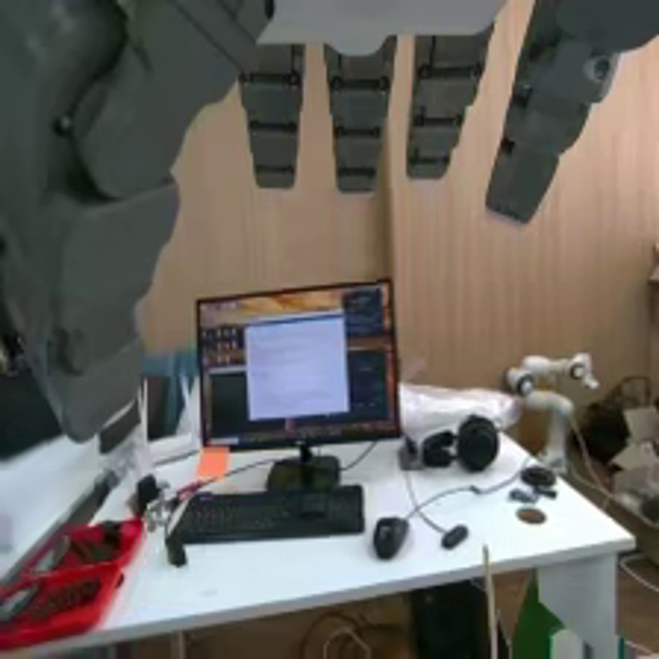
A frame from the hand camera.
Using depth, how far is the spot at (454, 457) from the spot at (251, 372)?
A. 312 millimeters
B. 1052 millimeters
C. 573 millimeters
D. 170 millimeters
C

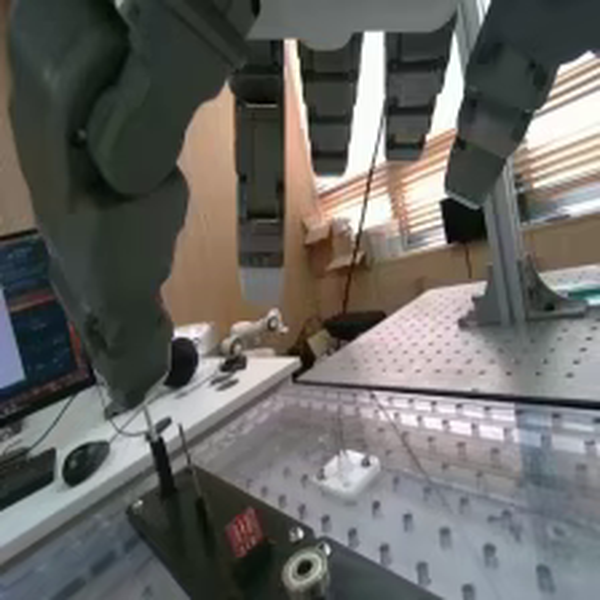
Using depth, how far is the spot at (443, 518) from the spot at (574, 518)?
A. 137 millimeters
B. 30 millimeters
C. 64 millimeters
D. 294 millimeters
C

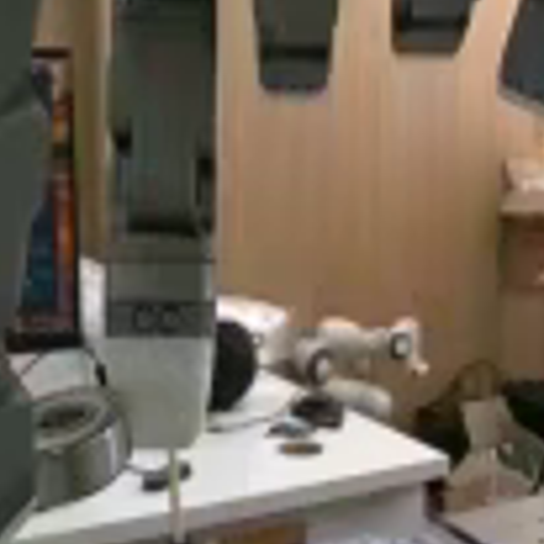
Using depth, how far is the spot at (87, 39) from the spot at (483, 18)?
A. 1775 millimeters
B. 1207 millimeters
A

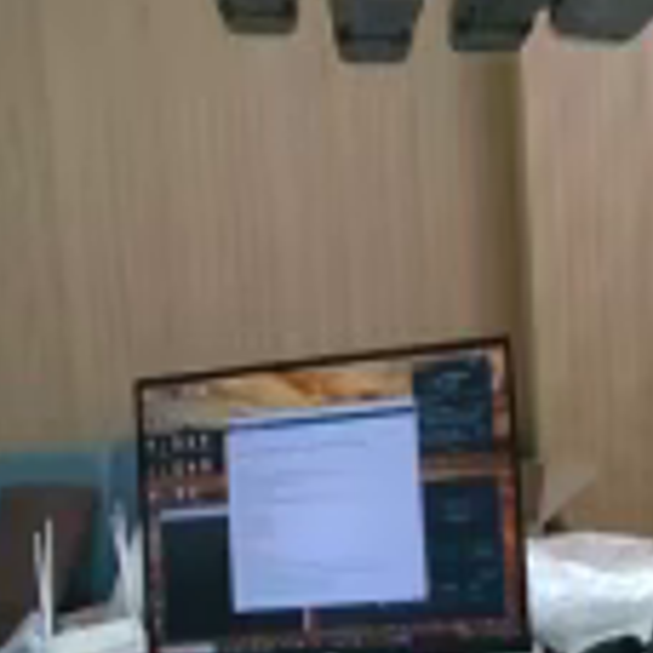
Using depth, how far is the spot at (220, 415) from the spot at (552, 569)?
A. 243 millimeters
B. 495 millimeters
B

